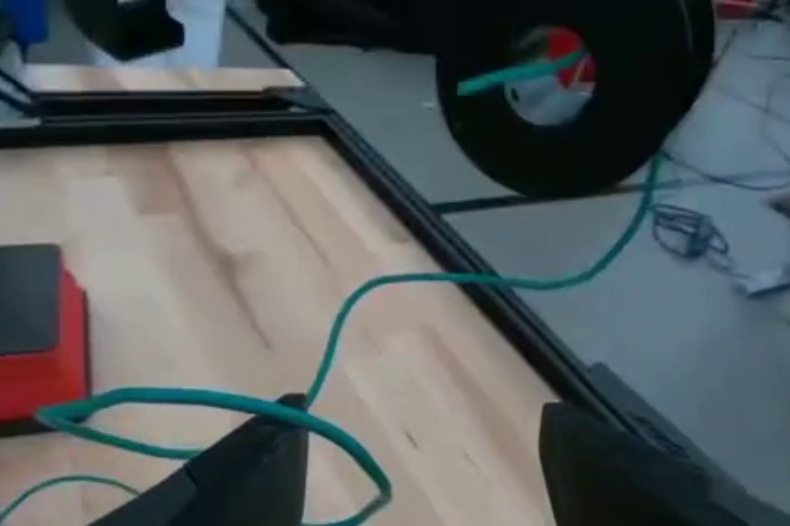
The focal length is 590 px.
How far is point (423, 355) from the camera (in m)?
0.431
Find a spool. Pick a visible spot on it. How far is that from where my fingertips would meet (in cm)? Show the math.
Where the fingertips would meet: at (430, 422), depth ≈ 10.9 cm
Spool: at (561, 156), depth ≈ 16.0 cm
Forward = object depth - fingertip depth = 16.0 - 10.9 = 5.1 cm
Right of the fingertips ≈ 4.1 cm
Down from the fingertips ≈ -6.4 cm
Total distance = √(forward² + right² + down²) = √(5.1² + 4.1² + (-6.4)²) = 9.2 cm
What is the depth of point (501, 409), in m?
0.408
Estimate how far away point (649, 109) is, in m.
0.142
